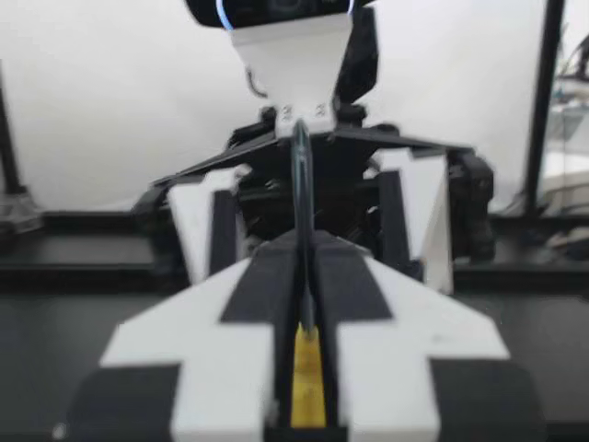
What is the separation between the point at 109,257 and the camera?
742 mm

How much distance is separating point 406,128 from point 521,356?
413mm

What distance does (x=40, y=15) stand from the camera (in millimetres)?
774

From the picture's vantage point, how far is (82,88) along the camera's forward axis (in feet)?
2.69

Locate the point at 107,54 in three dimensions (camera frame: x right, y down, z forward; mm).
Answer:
(-283, -225, 807)

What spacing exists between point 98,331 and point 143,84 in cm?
39.2

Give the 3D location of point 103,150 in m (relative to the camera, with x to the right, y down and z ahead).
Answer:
(-0.307, -0.099, 0.860)

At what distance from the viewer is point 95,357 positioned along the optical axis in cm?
54.7

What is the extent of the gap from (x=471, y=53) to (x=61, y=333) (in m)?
0.61

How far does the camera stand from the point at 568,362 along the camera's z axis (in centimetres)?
53.9

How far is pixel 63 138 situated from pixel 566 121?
1.06 meters

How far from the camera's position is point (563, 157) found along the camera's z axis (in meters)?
1.08

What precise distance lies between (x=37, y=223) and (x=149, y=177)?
0.17m

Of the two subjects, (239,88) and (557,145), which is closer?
(239,88)

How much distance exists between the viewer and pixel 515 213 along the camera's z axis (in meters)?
0.84

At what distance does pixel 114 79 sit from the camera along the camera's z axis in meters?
0.82

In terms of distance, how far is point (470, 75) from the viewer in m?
0.81

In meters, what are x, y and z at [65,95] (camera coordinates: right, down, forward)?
(-0.344, -0.171, 0.816)

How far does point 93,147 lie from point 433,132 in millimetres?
495

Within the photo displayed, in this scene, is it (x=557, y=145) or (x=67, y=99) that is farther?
(x=557, y=145)

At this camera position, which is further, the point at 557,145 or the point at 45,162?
the point at 557,145
